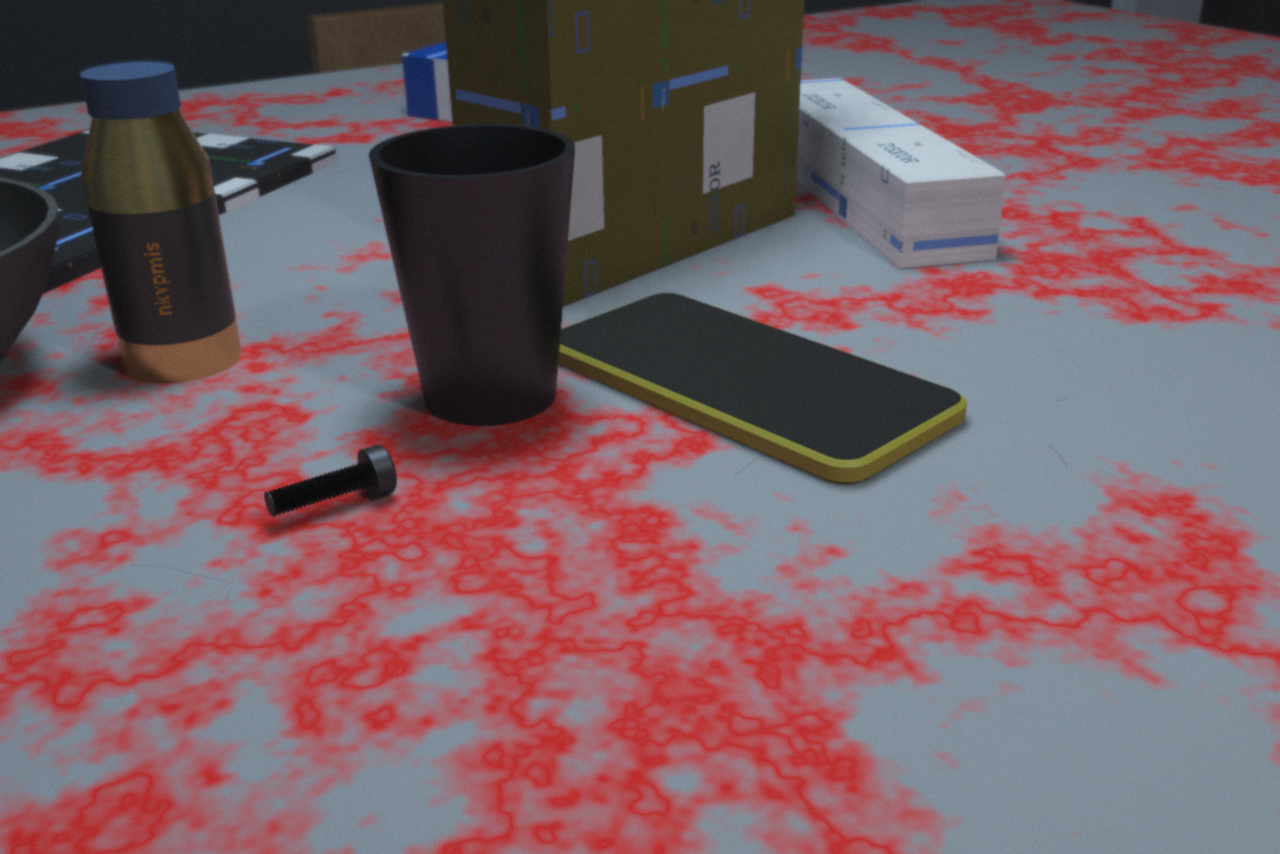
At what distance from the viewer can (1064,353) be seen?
18.59 inches

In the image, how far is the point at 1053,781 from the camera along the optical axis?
273 mm

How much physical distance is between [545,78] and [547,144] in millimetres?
65

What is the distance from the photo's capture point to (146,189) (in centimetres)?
42.7

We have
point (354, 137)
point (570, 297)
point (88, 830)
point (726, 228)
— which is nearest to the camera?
point (88, 830)

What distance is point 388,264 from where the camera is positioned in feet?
1.863

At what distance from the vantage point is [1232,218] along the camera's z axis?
61.1 centimetres

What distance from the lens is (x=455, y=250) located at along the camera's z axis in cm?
39.0

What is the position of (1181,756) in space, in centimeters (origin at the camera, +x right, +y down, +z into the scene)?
(11.9, 7.2, 27.9)

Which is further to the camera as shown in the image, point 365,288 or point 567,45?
point 365,288

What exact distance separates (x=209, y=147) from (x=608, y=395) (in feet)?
1.267

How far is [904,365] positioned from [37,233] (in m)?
0.305

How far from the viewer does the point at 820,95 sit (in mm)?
679

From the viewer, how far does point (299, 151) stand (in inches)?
27.83

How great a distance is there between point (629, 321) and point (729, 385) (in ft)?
0.221

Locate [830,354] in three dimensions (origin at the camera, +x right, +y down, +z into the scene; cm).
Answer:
(6.8, -2.6, 45.4)

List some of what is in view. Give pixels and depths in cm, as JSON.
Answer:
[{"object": "bolt", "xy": [338, 483], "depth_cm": 37.4}, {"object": "phone", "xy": [762, 385], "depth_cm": 43.1}]

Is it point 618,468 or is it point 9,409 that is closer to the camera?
point 618,468
